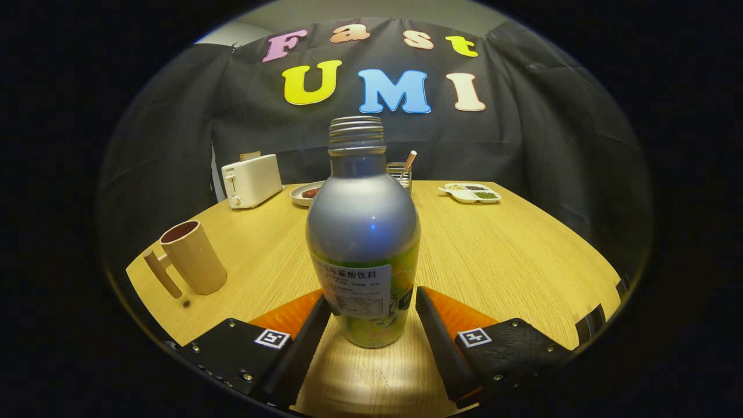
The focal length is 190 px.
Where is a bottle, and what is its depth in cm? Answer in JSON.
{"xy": [364, 232], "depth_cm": 8.3}
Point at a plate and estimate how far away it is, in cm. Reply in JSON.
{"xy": [298, 199], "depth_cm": 47.6}
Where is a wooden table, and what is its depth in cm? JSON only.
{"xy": [511, 255], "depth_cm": 23.2}
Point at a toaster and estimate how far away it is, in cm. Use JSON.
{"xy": [251, 180], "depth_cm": 49.0}
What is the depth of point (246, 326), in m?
0.066
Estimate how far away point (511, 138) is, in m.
0.628
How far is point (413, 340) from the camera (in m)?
0.135
